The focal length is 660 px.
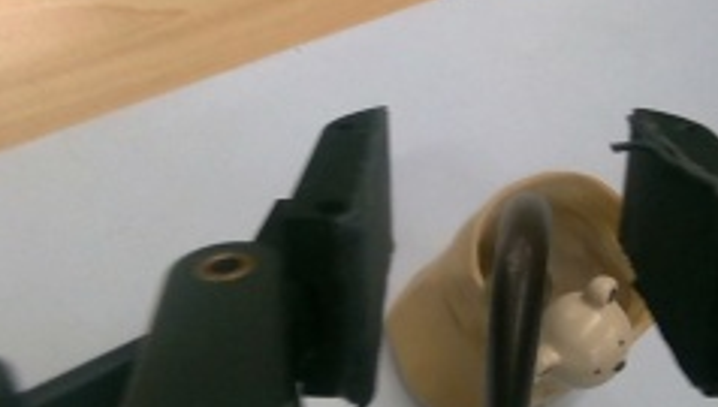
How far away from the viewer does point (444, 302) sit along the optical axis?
0.697 feet

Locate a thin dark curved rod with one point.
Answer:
(514, 393)

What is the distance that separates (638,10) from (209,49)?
0.899 ft

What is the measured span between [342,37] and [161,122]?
0.331 feet

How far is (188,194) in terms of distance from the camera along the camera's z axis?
0.904 feet

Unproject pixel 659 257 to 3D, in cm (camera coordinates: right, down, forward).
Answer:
(4.6, 0.8, 9.5)

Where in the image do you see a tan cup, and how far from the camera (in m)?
(444, 351), 0.218 m

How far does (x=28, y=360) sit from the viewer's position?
23.2cm

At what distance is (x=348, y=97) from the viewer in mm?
320

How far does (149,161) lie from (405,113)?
0.388 ft

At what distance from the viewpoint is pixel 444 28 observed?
360mm

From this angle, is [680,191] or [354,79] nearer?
[680,191]

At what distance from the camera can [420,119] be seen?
12.74 inches

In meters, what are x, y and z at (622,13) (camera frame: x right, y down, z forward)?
(0.173, -0.125, 0.411)

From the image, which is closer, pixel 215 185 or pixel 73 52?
pixel 215 185

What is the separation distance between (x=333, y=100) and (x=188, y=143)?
0.226 ft

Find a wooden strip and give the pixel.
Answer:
(55, 31)

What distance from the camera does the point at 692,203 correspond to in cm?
8.5

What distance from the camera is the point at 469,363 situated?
21.1 cm
